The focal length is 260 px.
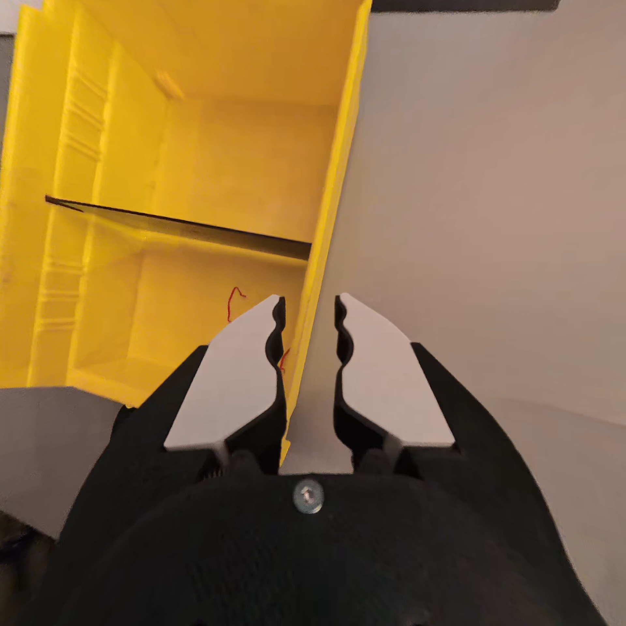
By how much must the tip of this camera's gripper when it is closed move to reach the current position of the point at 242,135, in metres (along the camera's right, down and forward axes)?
(-0.063, -0.157, 0.097)

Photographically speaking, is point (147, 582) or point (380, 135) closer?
point (147, 582)

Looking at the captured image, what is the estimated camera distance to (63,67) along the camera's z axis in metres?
0.181

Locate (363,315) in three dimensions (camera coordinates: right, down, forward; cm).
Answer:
(2.1, 0.1, 11.1)

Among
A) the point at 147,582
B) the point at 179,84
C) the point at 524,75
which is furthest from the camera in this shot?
the point at 179,84

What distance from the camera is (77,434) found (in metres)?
0.293

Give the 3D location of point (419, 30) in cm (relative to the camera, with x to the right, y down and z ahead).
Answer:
(8.6, -22.9, 21.3)

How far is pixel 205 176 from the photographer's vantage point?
250mm

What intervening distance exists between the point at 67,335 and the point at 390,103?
32.8 centimetres

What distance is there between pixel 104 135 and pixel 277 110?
0.144 m

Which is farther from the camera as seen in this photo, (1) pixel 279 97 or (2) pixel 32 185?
(1) pixel 279 97

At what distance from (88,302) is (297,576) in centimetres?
26.8

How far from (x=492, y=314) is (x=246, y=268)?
21.1 cm

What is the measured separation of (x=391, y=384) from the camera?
7.9cm

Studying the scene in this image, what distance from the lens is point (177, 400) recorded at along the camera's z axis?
0.242 feet

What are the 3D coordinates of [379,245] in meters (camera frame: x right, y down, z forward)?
(0.056, -0.057, 0.223)

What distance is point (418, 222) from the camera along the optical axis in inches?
8.51

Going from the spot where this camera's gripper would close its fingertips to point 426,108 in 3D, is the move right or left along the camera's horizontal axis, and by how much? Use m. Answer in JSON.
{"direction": "right", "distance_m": 0.094}

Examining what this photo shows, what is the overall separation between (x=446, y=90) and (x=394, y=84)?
42 mm

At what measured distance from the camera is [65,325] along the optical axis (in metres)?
0.212

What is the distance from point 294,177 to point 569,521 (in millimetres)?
349

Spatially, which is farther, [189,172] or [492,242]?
[189,172]

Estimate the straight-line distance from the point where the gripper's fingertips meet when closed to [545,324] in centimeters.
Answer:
18.6

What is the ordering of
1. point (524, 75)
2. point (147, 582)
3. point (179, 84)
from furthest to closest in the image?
point (179, 84) > point (524, 75) > point (147, 582)

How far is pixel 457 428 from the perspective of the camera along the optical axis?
6.7 centimetres

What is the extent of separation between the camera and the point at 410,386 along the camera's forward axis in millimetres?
78

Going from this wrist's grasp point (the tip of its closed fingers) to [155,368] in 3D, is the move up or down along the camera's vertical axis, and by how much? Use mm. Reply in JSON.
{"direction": "down", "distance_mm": 62}
